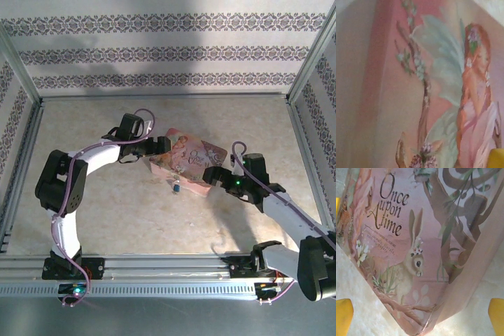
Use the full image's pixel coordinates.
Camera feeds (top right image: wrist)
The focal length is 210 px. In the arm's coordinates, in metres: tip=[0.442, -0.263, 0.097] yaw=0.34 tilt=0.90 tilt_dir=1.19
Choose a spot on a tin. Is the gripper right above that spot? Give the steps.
Tin: pixel (384, 112)
Going straight down, the gripper lands at: (392, 158)
Gap right in the picture ~ -0.013 m
Gap up in the picture ~ 0.020 m
Picture right, in the arm's axes = (cos(yaw), sin(yaw)) = (cos(0.34), sin(0.34)) = (0.943, 0.333)
Picture up, in the arm's axes = (-sin(yaw), cos(yaw)) = (-0.333, 0.943)
Move = gap right * picture right + gap up * picture up = -0.013 * (0.943, 0.333) + 0.020 * (-0.333, 0.943) = (-0.019, 0.015) m
New position = tip + move = (0.442, -0.263) + (-0.019, 0.015) = (0.423, -0.248) m
Length of the move = sqrt((-0.019)**2 + 0.015**2) = 0.024 m
Lined up (within 0.02 m)? 0.024 >= 0.02, so no
